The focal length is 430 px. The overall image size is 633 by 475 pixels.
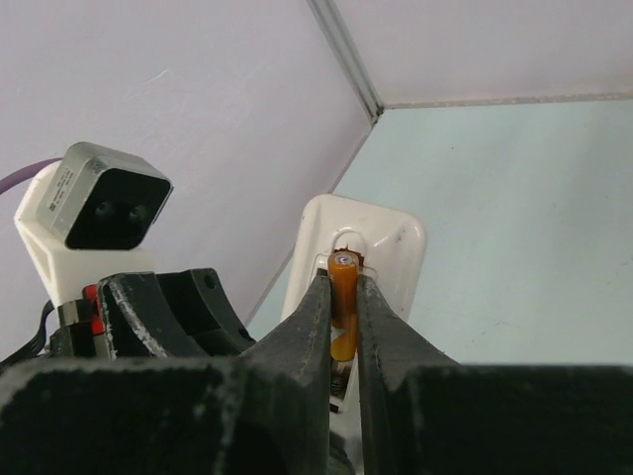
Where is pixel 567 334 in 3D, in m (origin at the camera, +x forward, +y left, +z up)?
(0.441, -0.273, -0.106)

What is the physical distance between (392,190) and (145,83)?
406 millimetres

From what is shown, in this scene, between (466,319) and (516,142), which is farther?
(516,142)

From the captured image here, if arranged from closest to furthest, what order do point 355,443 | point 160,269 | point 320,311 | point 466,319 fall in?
point 320,311 → point 355,443 → point 466,319 → point 160,269

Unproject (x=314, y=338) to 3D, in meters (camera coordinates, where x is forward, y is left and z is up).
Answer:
(0.091, 0.000, -0.022)

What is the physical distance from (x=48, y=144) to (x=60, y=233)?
16.17 inches

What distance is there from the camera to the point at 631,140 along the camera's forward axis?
21.67 inches

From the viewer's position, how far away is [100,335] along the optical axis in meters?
0.177

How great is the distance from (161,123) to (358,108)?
1.467 ft

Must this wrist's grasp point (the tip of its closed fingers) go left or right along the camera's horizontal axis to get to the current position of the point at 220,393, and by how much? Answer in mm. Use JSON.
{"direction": "left", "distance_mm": 18}

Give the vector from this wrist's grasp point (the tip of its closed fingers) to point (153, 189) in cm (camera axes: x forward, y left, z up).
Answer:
(5.5, 8.6, 4.0)

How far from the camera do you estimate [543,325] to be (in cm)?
46.1

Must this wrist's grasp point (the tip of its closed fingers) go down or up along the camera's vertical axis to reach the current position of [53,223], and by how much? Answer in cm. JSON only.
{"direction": "up", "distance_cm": 2.4}

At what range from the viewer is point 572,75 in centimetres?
64.3

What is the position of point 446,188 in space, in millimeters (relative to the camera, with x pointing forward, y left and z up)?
(668, -209, 78)

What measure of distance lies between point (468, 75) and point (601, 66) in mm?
212

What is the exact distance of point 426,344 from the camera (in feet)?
0.284

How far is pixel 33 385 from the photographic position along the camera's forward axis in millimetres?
35

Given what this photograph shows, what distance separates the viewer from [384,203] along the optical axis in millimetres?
717

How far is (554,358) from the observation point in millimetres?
434

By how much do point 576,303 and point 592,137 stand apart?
27.7 centimetres

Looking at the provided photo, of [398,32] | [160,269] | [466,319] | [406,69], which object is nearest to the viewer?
[466,319]

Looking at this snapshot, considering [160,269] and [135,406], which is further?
[160,269]

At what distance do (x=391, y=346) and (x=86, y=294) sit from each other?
146mm

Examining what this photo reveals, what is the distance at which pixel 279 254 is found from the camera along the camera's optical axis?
80.7 centimetres

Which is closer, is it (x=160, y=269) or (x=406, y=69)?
(x=160, y=269)

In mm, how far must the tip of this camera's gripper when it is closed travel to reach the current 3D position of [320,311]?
41
